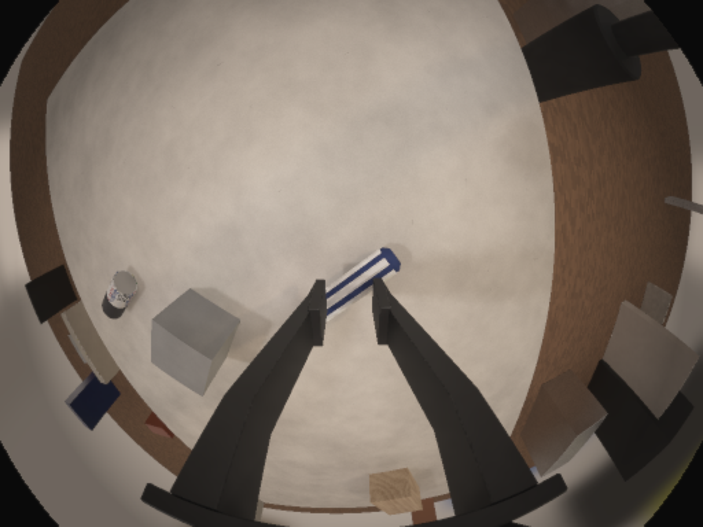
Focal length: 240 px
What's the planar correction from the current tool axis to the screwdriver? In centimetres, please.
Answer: right: 0.6 cm, up: 0.8 cm
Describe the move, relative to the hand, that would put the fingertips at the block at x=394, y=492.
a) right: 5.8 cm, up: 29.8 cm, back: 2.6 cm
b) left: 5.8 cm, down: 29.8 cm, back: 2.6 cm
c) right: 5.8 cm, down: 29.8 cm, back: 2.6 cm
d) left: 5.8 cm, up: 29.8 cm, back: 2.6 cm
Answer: c
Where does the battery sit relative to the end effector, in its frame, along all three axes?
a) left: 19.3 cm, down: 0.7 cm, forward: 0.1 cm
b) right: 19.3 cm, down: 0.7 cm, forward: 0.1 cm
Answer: a
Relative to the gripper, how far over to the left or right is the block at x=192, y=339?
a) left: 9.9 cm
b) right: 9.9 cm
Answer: a
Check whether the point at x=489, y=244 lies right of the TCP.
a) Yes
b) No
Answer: a
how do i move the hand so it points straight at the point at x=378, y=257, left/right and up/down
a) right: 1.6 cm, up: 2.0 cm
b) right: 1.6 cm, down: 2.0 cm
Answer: a
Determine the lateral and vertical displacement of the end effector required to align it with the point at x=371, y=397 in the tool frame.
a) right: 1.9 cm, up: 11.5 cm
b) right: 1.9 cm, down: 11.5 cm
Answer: b
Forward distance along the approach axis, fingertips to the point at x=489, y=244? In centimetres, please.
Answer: 1.9 cm
